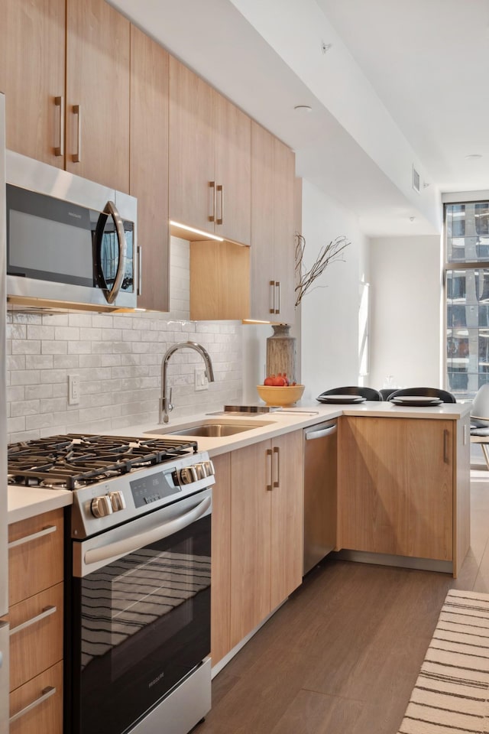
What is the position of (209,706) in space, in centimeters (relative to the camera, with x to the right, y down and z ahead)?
(-11, 112, 224)

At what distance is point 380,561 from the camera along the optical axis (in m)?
3.89

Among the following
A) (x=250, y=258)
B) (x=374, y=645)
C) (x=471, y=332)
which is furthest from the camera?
(x=471, y=332)

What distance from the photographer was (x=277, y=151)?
12.5 ft

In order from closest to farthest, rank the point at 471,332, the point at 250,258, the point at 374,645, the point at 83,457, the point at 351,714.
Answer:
1. the point at 83,457
2. the point at 351,714
3. the point at 374,645
4. the point at 250,258
5. the point at 471,332

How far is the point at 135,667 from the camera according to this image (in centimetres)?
183

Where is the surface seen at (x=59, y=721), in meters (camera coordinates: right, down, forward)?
(-0.44, 0.84, 1.62)

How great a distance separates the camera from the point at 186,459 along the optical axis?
212cm

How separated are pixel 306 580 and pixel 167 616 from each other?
68.9 inches

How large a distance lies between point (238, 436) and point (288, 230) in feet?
5.39

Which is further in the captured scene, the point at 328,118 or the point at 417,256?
the point at 417,256

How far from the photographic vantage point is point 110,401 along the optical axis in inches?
112

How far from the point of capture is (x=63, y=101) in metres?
2.05

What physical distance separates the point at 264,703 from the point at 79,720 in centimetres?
90

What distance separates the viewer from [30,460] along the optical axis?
74.0 inches

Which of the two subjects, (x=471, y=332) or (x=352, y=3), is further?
(x=471, y=332)

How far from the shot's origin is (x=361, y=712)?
2283mm

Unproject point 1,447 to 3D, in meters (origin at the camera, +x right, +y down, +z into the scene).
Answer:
(-0.48, 0.16, 1.34)

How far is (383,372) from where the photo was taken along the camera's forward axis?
7.79m

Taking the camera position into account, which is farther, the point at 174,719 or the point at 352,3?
the point at 352,3

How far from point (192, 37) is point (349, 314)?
162 inches

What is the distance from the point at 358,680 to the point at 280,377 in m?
1.90

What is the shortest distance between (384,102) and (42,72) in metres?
3.50
